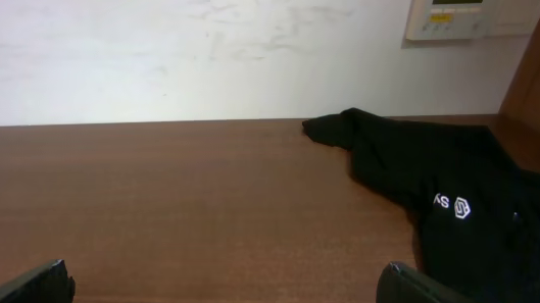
Question: From the tips of the fingers, how far forward along the approach axis is the black garment near [441, 167]? I need it in cm. Round it. Format: JSON
Answer: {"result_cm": 31}

Question: State whether the black garment near [441, 167] appears left or right of the gripper. Format: JSON
Answer: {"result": "right"}

